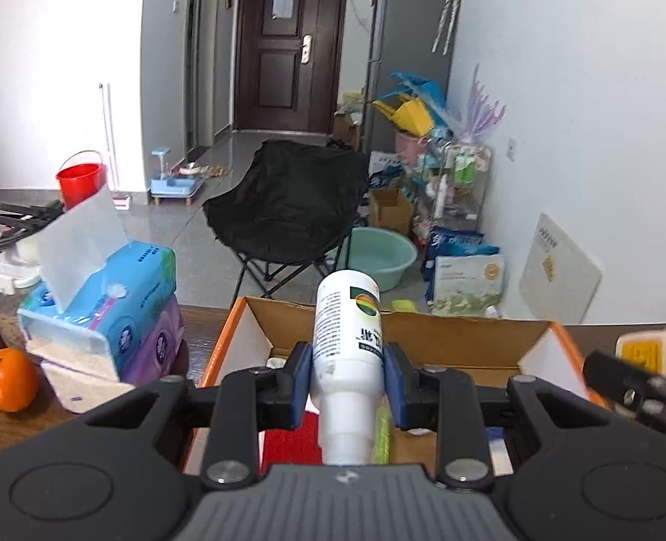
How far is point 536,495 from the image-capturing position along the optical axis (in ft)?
0.17

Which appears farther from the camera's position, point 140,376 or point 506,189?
point 506,189

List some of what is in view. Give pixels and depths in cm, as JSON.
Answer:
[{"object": "cardboard box", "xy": [465, 332], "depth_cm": 40.5}, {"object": "white bottle", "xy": [349, 351], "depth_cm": 13.1}]

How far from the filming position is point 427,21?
2.38 metres

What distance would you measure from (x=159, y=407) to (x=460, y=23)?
2901 mm

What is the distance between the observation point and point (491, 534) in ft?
0.15

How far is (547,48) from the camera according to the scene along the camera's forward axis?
4.103ft

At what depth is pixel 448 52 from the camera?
97.88 inches

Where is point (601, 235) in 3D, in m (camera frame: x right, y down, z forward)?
(0.770, -0.093, 0.993)

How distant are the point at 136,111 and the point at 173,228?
0.81 m

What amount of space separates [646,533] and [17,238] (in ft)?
1.46

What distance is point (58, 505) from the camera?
1.72 inches

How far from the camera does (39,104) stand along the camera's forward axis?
7.050ft

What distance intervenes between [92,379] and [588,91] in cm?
141.2

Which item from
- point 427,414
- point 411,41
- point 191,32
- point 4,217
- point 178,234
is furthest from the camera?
point 191,32

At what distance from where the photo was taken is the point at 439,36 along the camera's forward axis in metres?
2.43

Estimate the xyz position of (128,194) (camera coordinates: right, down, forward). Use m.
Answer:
(-1.413, -0.510, 2.540)

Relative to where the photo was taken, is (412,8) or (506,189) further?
(412,8)
